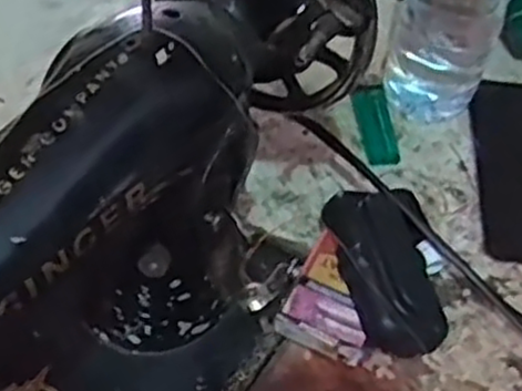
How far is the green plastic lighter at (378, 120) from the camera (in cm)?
55.7
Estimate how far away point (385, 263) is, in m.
0.45
